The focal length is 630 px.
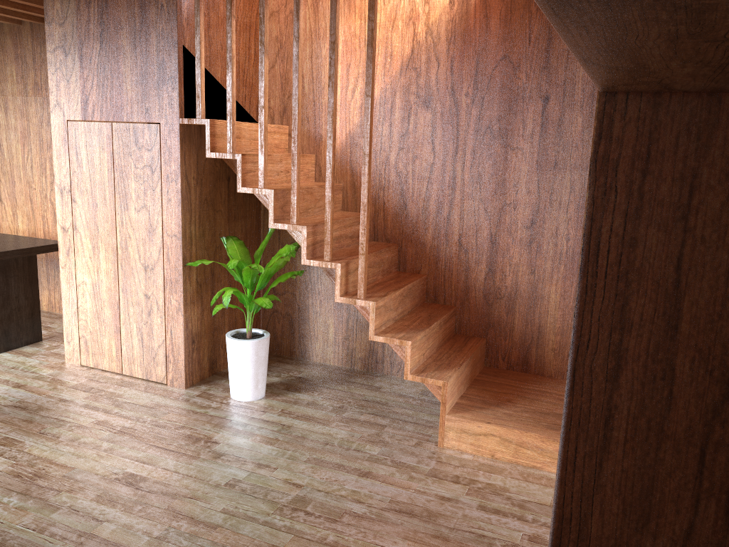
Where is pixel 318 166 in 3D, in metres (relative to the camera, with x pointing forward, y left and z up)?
(4.13, 0.37, 0.73)

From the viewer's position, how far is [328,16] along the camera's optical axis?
3926 millimetres

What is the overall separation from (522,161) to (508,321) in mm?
952

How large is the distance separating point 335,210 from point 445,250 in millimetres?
748

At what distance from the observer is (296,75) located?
3.21m

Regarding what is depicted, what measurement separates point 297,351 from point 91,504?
78.7 inches

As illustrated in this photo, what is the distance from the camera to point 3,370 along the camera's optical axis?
158 inches

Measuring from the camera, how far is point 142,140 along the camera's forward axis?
3.62 m

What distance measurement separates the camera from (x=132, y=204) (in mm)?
3731

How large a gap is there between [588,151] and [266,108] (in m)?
1.76

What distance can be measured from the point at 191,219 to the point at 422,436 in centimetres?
181

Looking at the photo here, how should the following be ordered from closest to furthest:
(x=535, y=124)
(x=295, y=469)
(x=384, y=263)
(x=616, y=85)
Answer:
(x=616, y=85) < (x=295, y=469) < (x=535, y=124) < (x=384, y=263)

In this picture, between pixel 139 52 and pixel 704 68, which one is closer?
pixel 704 68

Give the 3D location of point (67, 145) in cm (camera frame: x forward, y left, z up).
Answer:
(385, 187, 80)

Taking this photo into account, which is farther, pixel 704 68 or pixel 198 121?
pixel 198 121

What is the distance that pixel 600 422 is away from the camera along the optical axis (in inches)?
14.2

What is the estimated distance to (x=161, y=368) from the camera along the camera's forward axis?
386 centimetres

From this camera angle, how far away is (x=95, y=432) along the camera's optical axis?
3211 millimetres

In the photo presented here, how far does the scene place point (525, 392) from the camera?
351cm

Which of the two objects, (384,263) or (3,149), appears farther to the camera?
(3,149)

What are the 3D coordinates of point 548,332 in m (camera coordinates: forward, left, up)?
(3.73, -1.03, -0.33)

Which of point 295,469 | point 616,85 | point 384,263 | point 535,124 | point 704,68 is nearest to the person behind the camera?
point 704,68

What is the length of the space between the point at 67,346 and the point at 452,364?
8.37 ft
